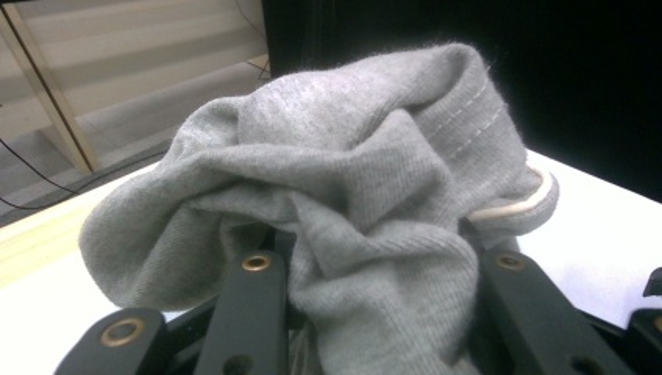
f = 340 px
The camera depth at the surface at (77, 338) is twenty-four centimetres.
The depth of the cloth at (352, 157) is seven centimetres.
Measured from the camera, the surface at (164, 46) is one hundred thirty-four centimetres away.
Straight-line distance, the cloth at (352, 157) to the surface at (164, 46): one hundred fifty-four centimetres.
